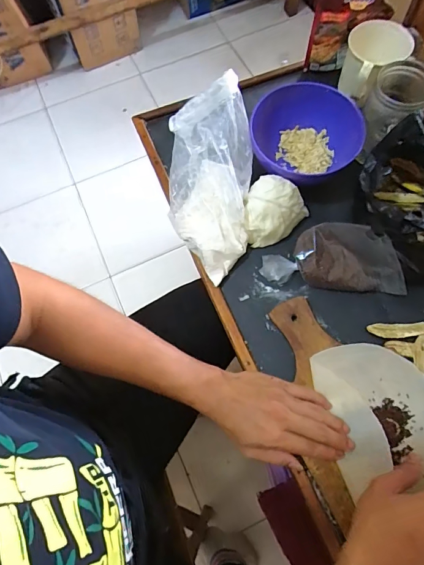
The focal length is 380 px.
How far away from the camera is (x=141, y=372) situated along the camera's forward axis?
408 millimetres

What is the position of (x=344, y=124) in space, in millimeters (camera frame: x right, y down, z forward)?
(193, -230, 549)

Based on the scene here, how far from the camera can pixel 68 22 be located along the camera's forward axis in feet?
4.27

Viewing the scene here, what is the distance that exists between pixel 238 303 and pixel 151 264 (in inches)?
29.65

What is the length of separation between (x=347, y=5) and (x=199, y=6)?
1.21 meters

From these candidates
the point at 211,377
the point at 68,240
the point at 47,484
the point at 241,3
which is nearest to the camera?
the point at 47,484

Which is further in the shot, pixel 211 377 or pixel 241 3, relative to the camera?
pixel 241 3

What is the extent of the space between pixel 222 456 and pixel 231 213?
2.410 ft

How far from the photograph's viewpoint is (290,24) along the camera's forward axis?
143.8 centimetres

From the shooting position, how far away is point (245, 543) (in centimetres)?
90.9

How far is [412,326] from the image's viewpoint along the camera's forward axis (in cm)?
47.7

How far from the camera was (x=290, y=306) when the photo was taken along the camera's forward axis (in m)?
0.49

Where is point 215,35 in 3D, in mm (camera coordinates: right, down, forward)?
(13, -969, 1483)

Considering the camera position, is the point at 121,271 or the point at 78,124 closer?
the point at 121,271

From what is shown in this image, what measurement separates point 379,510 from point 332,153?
1.477 ft

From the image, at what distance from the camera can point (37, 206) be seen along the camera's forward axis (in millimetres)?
1315

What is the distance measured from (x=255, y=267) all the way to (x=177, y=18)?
56.70 inches

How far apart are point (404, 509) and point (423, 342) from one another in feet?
0.66

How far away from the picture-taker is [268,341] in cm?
49.4

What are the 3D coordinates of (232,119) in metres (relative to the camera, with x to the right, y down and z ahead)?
(0.027, -0.212, 0.490)

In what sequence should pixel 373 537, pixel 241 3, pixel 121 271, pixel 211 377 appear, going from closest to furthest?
pixel 373 537 → pixel 211 377 → pixel 121 271 → pixel 241 3

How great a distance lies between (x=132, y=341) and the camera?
0.40 metres

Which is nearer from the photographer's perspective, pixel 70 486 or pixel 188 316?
pixel 70 486
